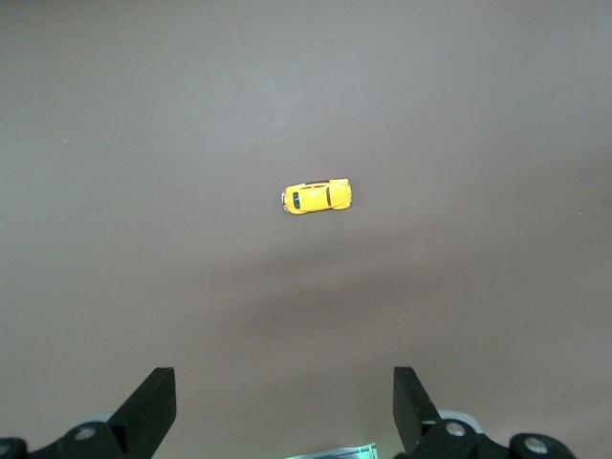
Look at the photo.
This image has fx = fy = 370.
1. Farther one, pixel 310,417 or pixel 228,61?
Pixel 310,417.
2. I'd like the distance from the camera to pixel 314,426.
Approximately 68.1 centimeters.
3. Find out if pixel 173,310 is farther than 90 centimeters from the camera
(Y/N)
N.
4. Give me the range from the camera to pixel 360,165.
Approximately 59.3 centimeters.
5. So how far away from us is pixel 379,440 in this picture?
Approximately 68.9 centimeters.
6. Say how far pixel 567,213 is from pixel 360,165.
Approximately 35.7 centimeters.
7. Depth of pixel 567,213 from the viewer?
Approximately 61.4 centimeters.
8. From pixel 379,440, how far is pixel 314,426?
Approximately 12.6 centimeters.
